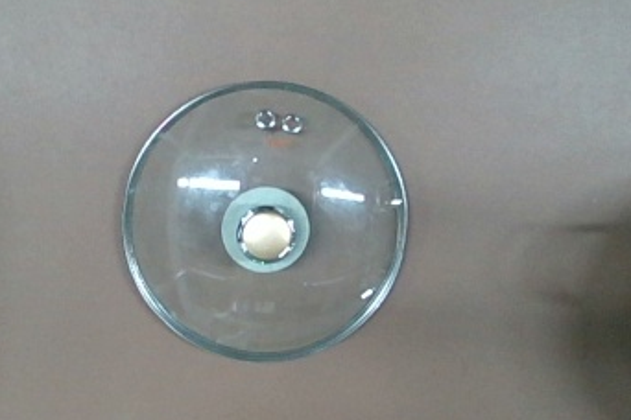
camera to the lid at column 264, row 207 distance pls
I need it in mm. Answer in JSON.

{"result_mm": 558}

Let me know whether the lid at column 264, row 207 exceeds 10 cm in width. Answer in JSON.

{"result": true}

